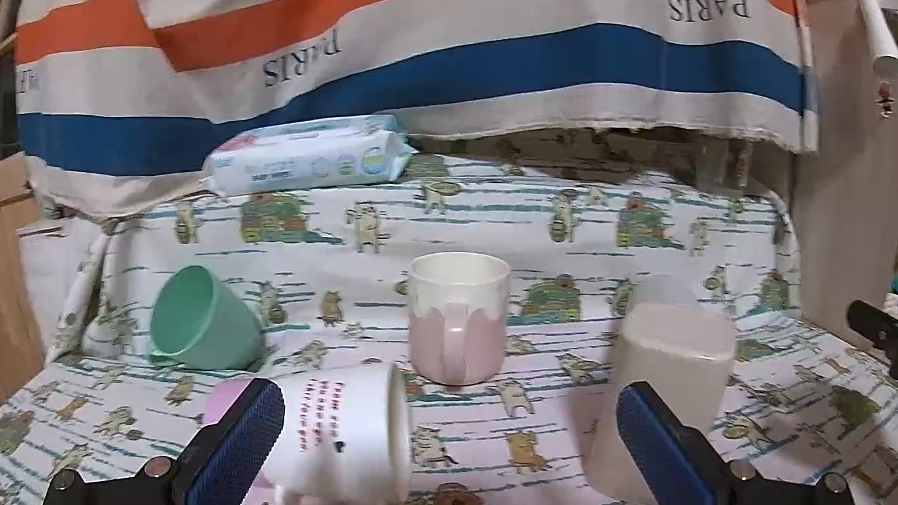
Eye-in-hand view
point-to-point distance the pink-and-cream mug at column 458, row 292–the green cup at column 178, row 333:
0.272 m
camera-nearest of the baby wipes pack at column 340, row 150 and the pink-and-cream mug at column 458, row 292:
the pink-and-cream mug
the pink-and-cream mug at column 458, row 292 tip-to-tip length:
0.116 m
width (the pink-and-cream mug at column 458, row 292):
0.074 m
